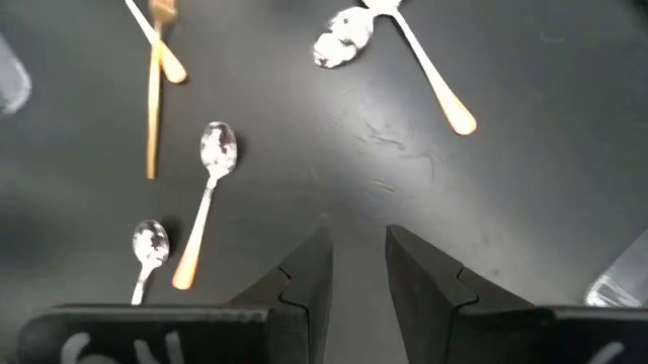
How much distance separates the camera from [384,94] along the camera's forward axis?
32.0cm

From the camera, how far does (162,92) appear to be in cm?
33.6

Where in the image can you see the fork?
[154, 91]

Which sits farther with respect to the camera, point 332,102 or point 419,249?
point 332,102

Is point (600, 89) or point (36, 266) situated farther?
point (36, 266)

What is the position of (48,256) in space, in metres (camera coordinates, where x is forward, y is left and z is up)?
(0.342, 0.296, -0.077)

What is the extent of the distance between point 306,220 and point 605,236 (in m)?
0.28

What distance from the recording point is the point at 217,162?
12.52 inches

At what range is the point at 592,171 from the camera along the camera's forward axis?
0.31 meters

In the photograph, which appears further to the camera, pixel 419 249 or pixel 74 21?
pixel 74 21

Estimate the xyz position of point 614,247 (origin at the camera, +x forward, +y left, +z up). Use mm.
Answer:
(304, -270, -60)

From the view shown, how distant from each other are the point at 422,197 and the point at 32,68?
1.414 ft

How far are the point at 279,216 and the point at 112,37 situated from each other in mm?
259

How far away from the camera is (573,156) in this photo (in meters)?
0.31

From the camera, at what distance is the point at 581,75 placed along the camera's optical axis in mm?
307

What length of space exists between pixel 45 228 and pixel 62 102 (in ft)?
0.44

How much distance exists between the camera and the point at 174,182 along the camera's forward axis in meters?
0.33

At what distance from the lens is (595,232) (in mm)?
305
